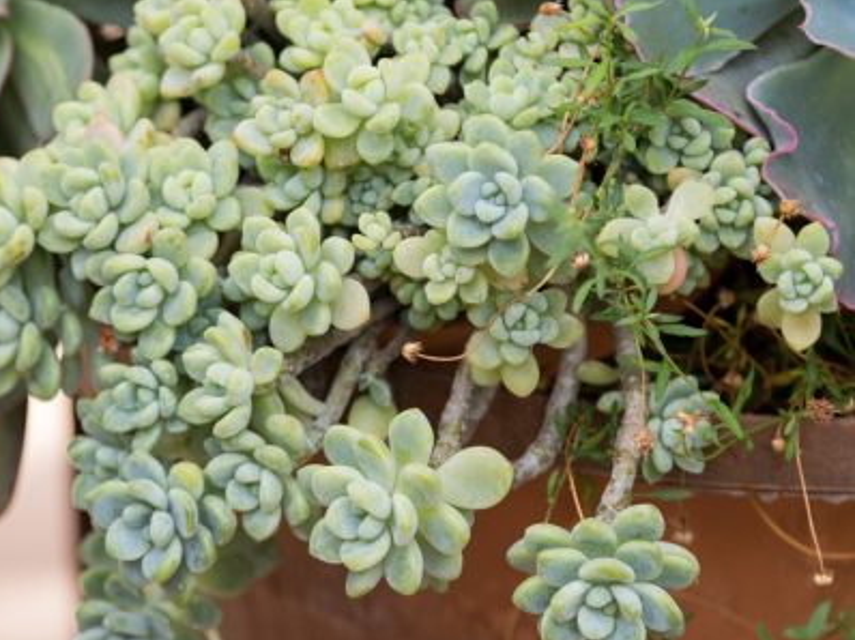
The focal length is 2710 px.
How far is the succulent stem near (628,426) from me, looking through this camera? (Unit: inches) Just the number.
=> 30.0
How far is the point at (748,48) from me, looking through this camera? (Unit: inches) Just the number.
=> 31.1
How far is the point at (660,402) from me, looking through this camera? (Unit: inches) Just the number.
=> 30.0
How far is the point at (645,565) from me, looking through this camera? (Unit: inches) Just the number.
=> 28.5
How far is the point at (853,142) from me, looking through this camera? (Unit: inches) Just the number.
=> 30.9
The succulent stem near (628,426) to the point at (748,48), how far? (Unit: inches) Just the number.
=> 4.6
